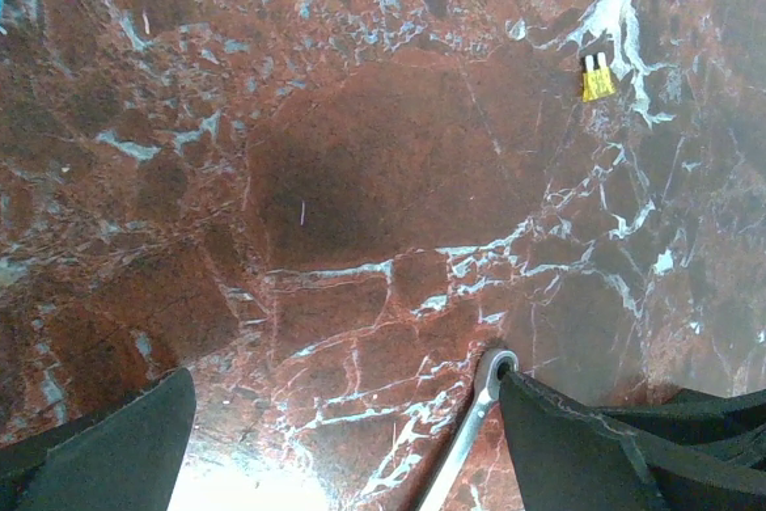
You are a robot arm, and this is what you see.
- hmm, the loose yellow fuse at (x=596, y=79)... left of my hand or right?
- right
- What forward distance along the approach axis separates the fingertips from the loose yellow fuse at (x=596, y=79)? A rough figure will do.
- About 0.15 metres along the axis.
